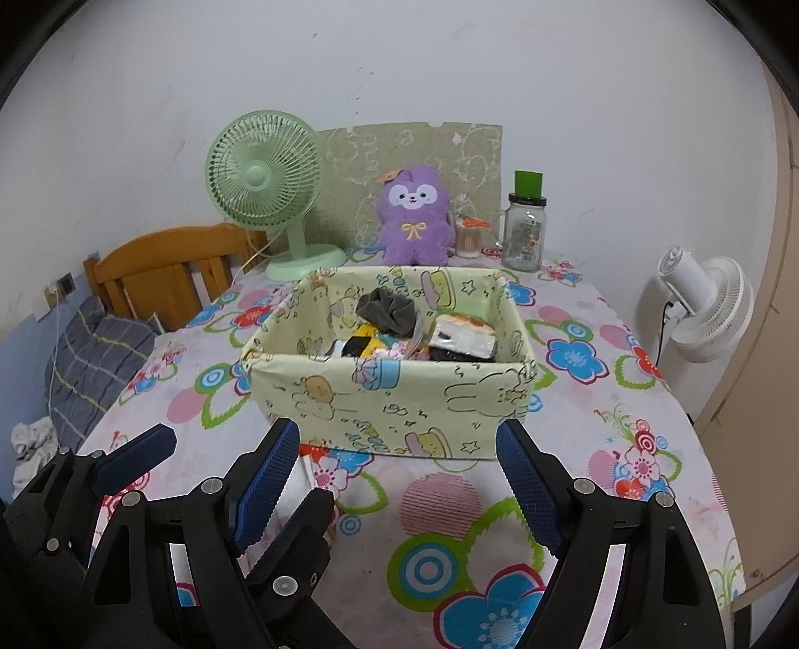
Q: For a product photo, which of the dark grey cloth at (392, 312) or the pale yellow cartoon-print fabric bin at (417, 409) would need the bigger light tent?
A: The pale yellow cartoon-print fabric bin
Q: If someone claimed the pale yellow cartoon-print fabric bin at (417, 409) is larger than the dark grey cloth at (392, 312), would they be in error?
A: No
